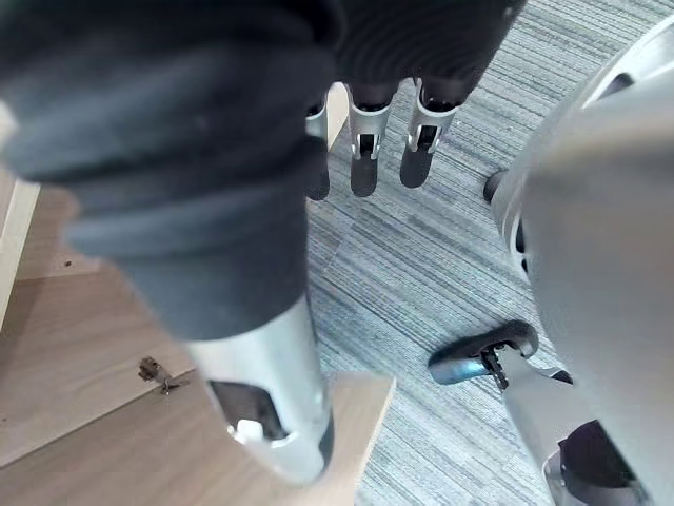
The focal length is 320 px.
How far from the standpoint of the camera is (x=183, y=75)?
0.129 ft

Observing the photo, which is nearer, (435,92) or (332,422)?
(332,422)

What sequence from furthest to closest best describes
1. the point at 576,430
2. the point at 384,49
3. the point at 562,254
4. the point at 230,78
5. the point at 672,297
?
the point at 576,430 > the point at 562,254 > the point at 672,297 > the point at 384,49 > the point at 230,78

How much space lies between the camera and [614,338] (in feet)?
0.391

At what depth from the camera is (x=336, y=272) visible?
2.198ft

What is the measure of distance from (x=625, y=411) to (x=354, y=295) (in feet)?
1.790

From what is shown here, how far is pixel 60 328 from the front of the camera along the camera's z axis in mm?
582

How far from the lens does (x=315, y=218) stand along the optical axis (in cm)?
67.9

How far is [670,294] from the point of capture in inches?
3.93

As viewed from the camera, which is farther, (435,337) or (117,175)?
(435,337)

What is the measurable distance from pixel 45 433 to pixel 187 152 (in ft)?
1.911

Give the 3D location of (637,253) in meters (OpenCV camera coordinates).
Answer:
(0.108, -0.004, 0.110)

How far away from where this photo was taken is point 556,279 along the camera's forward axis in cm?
15.0

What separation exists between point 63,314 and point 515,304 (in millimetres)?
840

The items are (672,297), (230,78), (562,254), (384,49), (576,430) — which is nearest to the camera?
(230,78)

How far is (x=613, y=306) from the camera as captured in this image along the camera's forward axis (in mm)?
119

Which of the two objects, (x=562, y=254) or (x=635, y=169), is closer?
(x=635, y=169)

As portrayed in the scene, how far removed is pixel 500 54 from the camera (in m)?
0.535

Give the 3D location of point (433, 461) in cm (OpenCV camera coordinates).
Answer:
(20.9, 39.0, 63.1)

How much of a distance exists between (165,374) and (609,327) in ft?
2.242

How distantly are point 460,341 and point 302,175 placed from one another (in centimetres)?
61.7

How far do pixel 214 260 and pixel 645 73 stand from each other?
0.842 ft

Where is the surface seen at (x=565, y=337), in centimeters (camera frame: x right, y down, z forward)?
(11.0, 3.4, 14.8)
